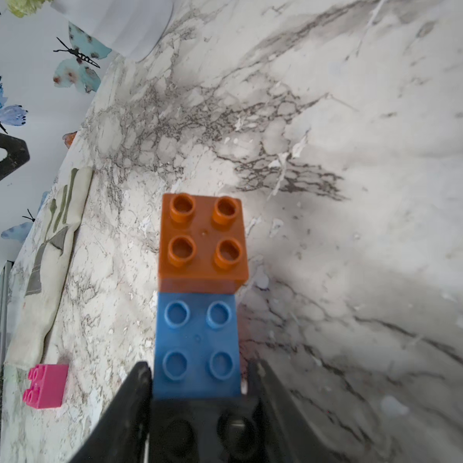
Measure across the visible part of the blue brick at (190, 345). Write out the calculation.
Physical size ≈ 2.4 cm
Edge pixels: (155, 345), (238, 345)
Size in the image = 238 - 155 = 83 px
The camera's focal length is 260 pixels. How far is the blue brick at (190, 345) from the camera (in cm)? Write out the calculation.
Depth = focal length · physical size / size in the image = 260 · 2.4 / 83 = 7.5 cm
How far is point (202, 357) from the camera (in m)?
0.074
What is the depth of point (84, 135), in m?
0.475
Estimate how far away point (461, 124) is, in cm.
9.1
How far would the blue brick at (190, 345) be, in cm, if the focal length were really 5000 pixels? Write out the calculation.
Depth = focal length · physical size / size in the image = 5000 · 2.4 / 83 = 144.6 cm
